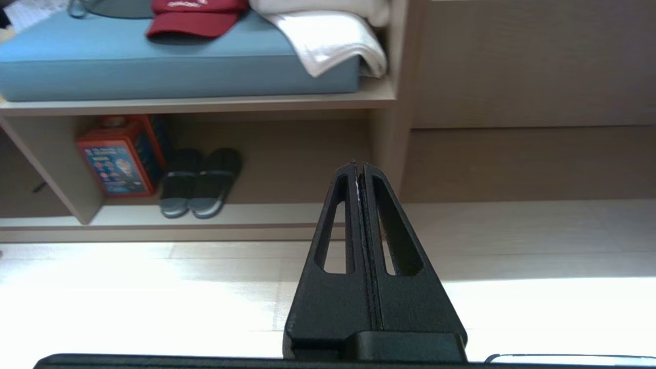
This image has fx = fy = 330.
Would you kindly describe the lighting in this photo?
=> Uneven, with overexposed bright patches on the floor.
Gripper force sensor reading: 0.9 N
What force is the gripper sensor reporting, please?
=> 0.9 N
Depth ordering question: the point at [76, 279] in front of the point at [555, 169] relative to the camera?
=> Yes.
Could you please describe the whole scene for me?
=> A black gripper points toward a light wooden bench or shelf unit above a pale floor. A blue cushion on top holds a dark red cap and some pale, shiny fabric. In the compartment below are a red printed box and a pair of dark slippers.
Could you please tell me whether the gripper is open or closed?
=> It looks closed.
